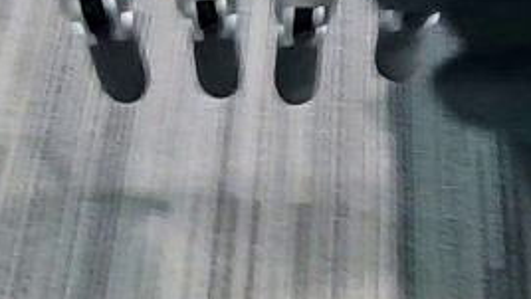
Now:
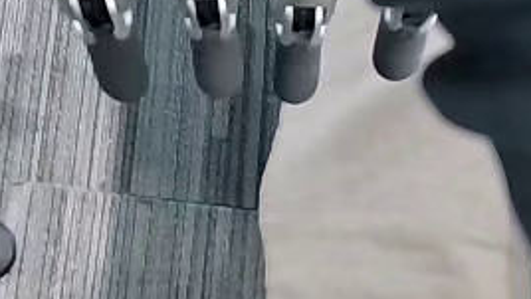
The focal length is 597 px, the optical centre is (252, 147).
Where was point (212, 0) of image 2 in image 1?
on the gripper
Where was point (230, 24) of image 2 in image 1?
on the gripper
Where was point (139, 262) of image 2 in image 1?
out of view
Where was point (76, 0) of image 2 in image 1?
on the gripper
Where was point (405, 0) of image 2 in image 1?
on the gripper
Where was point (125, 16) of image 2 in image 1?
on the gripper
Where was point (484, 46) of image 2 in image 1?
on the gripper
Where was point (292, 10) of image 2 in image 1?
on the gripper
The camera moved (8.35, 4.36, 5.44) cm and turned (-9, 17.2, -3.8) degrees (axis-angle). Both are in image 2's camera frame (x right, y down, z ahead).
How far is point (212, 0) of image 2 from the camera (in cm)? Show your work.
In image 1: it moves with the camera, so can't triangulate
Depth ~ 15.2 cm
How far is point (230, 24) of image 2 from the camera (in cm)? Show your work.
In image 1: it moves with the camera, so can't triangulate
Depth ~ 16.3 cm
